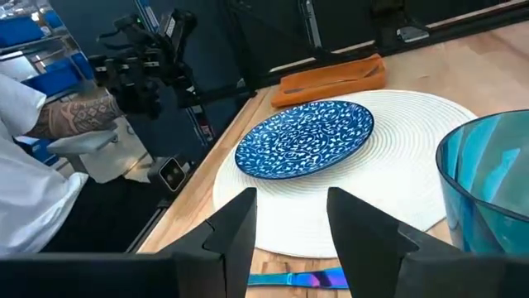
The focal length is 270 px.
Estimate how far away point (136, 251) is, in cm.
34.0
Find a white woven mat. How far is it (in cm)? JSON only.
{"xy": [397, 177], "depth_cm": 29.0}
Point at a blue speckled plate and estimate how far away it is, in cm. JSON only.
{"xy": [305, 136], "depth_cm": 41.5}
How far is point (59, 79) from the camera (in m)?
2.322
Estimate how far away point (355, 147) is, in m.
0.329
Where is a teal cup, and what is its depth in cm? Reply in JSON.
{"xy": [488, 186], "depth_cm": 16.5}
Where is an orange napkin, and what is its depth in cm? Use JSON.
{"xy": [331, 76], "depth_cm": 60.0}
